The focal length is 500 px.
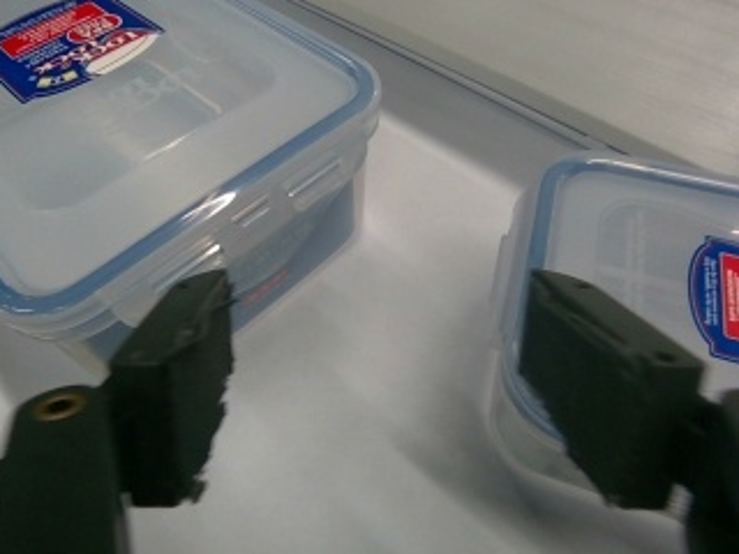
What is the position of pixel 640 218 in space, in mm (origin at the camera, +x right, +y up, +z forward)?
(75, 16, 145)

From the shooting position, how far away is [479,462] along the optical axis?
0.513 feet

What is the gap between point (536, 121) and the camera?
23.7 cm

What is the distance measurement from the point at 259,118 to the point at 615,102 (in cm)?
15.8

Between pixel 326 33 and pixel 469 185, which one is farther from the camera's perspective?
pixel 326 33

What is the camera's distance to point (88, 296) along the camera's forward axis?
11.8 cm

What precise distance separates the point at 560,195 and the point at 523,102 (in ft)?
0.343

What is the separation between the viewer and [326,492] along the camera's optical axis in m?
0.151

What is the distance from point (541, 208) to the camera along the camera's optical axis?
0.147m

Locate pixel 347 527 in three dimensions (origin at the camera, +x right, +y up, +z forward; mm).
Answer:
(-7, -73, 146)

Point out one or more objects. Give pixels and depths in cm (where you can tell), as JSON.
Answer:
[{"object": "large box", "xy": [98, 148]}, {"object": "smaller box", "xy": [677, 252], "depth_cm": 13.8}]

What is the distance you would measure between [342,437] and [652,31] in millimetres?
249

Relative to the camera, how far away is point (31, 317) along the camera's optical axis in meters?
0.112

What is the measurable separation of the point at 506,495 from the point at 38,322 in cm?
13.6

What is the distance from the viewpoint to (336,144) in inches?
6.46

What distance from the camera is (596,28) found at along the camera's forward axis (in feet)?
0.853

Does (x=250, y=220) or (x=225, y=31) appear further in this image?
(x=225, y=31)

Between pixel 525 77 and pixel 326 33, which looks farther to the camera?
pixel 326 33
